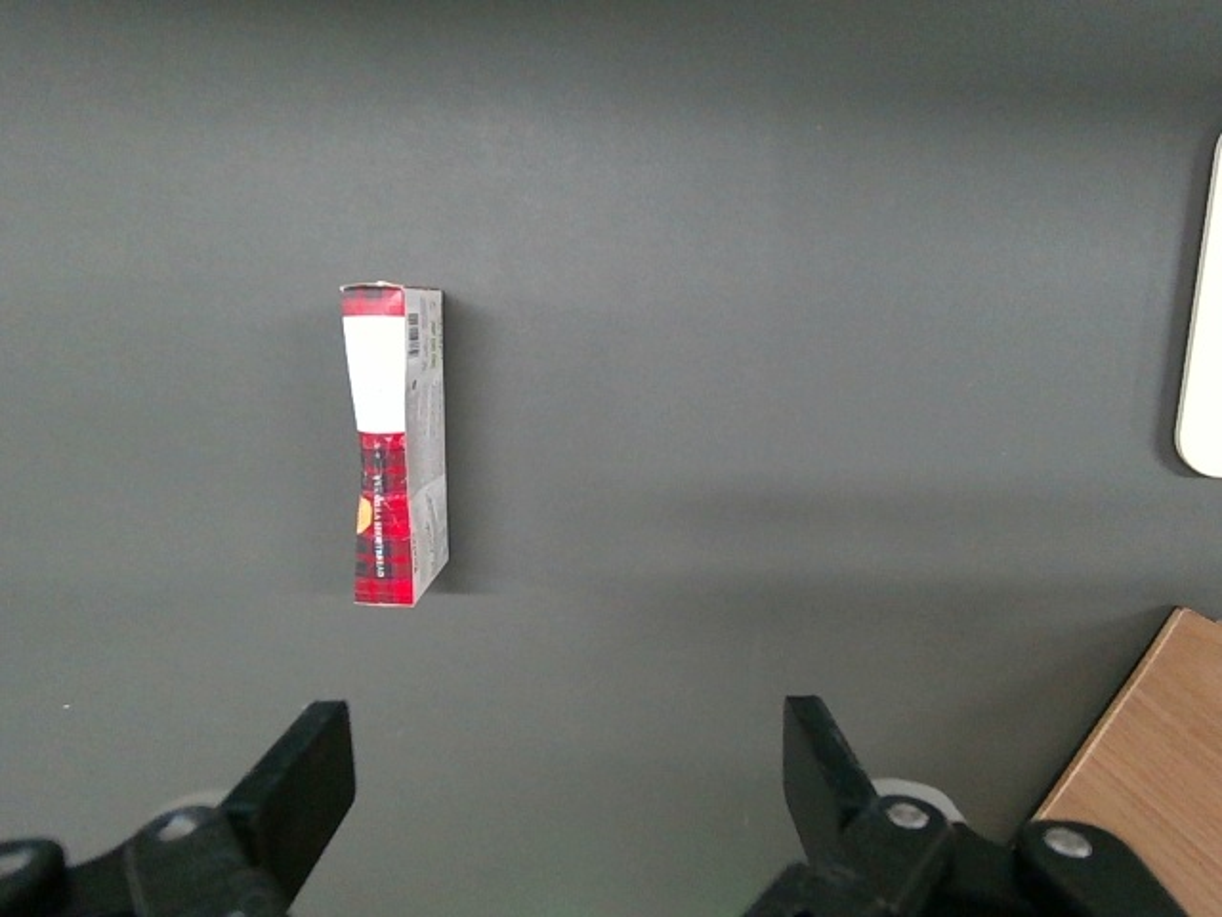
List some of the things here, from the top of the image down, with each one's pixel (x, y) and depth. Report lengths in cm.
red plaid box: [392, 333], 44.1 cm
brown wooden board: [1148, 772], 54.9 cm

